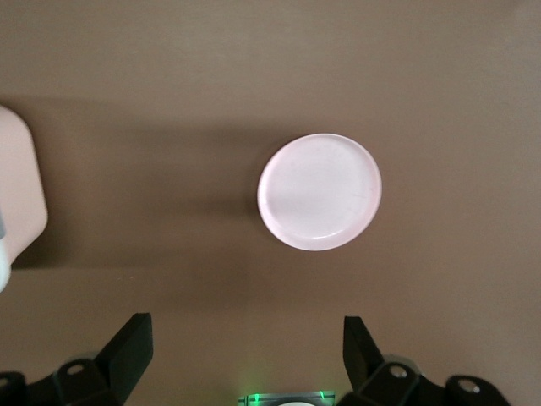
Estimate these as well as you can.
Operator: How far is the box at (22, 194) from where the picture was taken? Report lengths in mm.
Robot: 409 mm
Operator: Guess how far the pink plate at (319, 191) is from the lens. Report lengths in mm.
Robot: 509 mm
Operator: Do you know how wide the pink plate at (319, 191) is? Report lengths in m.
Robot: 0.189 m
